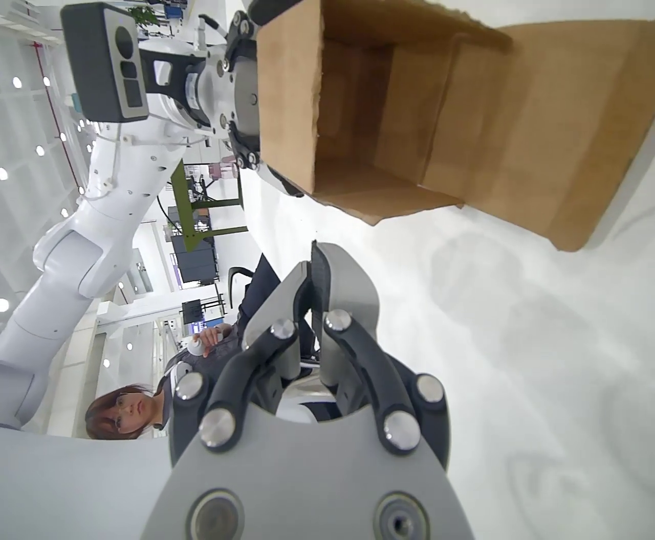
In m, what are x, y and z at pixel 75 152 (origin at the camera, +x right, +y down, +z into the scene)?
(-5.739, -2.400, 5.340)

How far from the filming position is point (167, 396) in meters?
0.872

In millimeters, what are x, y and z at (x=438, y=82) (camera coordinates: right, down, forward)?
(65, -94, 127)

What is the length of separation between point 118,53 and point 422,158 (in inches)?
7.78

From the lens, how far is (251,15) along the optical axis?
0.461 feet

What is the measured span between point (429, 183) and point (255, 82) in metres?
0.158

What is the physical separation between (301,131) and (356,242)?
0.142 metres

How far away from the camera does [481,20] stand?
10.6 centimetres

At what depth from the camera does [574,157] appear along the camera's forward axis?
8.3 cm

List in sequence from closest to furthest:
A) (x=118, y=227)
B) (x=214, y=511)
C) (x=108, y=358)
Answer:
(x=214, y=511) → (x=118, y=227) → (x=108, y=358)

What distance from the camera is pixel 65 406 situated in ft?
11.296

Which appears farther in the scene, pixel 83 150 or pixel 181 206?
pixel 83 150

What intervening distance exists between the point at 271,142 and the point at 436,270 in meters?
0.140

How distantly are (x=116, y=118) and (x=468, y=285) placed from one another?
9.81 inches

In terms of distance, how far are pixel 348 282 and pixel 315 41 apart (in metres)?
0.100

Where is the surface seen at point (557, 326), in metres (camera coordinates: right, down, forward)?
(0.114, 0.035, 0.106)

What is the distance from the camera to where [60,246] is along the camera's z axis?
1.065 ft

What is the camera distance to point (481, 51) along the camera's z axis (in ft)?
0.341

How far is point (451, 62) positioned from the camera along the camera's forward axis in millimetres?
118

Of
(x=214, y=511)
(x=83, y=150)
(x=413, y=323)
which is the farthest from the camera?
(x=83, y=150)

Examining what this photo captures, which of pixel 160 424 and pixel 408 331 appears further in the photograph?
pixel 160 424

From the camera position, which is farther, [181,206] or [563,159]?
[181,206]

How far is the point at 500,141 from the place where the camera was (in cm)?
10.7
